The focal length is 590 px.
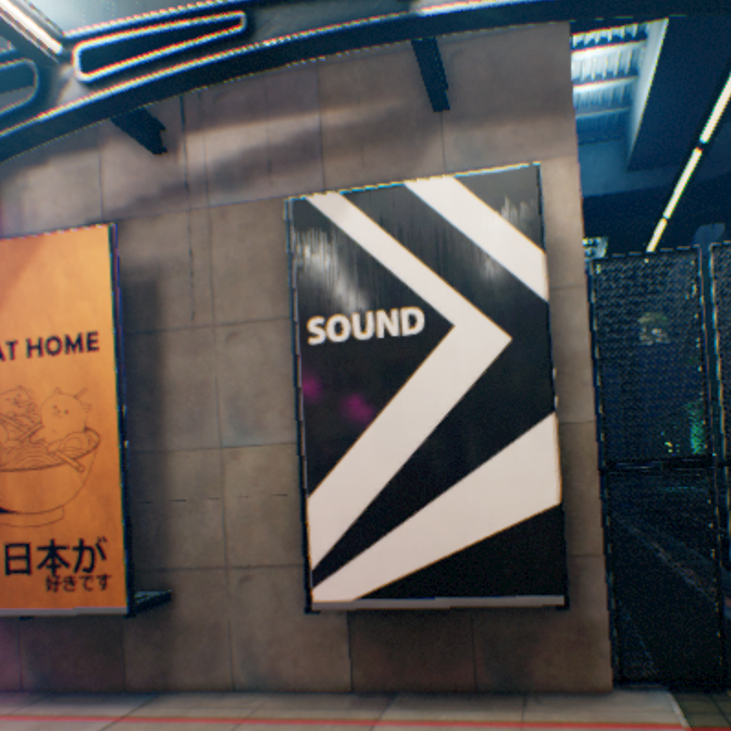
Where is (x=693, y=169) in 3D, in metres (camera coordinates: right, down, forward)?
(4.56, -2.68, 8.08)

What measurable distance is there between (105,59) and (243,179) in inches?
67.8

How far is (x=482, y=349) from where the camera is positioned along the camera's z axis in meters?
5.88

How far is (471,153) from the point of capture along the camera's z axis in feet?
23.5

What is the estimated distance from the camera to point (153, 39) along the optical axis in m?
6.71

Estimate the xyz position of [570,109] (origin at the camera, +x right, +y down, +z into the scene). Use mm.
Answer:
(2354, -2843, 6887)

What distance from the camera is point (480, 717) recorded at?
546cm

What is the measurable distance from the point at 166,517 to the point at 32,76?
4970 millimetres

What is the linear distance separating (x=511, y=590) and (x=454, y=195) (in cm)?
402

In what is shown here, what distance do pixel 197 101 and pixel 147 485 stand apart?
4.89 meters

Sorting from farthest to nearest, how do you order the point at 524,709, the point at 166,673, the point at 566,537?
the point at 166,673, the point at 566,537, the point at 524,709

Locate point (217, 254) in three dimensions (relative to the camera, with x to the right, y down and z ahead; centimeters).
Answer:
(-178, -131, 796)

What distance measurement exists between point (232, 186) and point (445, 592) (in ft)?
18.4

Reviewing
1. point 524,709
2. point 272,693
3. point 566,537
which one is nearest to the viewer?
point 524,709

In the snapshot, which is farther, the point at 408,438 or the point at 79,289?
the point at 79,289

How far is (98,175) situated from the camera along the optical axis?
28.4 ft

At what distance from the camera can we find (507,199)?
6050mm

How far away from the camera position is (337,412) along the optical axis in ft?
20.5

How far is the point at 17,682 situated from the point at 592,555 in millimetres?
7619

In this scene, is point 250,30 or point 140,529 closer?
point 250,30

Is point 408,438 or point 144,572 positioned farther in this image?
point 144,572

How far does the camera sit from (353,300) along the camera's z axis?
6.38m

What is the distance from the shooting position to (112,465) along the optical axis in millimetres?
6945
